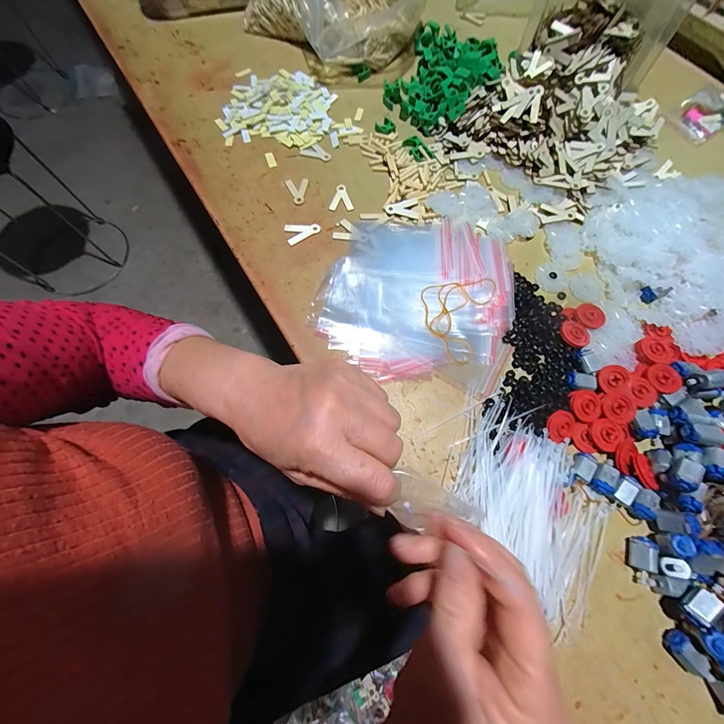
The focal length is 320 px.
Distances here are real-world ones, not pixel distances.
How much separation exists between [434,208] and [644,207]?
25.5 cm

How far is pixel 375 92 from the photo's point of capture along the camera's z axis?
49.4cm

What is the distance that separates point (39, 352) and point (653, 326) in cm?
57.3

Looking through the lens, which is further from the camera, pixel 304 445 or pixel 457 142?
pixel 457 142

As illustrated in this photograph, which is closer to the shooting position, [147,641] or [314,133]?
[147,641]

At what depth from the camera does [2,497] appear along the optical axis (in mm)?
164

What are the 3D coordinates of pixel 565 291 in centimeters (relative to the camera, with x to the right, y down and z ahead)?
(24.7, -8.5, 38.5)

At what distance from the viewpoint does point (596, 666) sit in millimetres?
263

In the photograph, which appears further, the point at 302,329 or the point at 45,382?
the point at 302,329

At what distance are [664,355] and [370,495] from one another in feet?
1.214

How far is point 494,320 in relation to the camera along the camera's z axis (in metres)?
0.362

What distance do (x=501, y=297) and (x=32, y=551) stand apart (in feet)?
1.385

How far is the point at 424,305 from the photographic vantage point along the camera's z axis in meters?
0.371

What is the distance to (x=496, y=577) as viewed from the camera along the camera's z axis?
0.149 meters

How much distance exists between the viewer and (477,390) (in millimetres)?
340

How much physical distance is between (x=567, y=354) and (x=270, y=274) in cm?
35.5

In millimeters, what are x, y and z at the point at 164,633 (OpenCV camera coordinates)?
(-129, 176, 206)

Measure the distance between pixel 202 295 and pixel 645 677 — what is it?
1351 millimetres

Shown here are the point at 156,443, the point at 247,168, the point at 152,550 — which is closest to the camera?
the point at 152,550

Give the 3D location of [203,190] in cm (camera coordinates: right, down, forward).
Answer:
(-21.2, -23.0, 42.3)

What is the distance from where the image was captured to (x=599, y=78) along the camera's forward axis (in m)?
0.456

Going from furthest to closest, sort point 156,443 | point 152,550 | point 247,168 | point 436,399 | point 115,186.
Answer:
point 115,186, point 247,168, point 436,399, point 156,443, point 152,550

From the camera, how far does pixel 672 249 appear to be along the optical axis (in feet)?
1.215
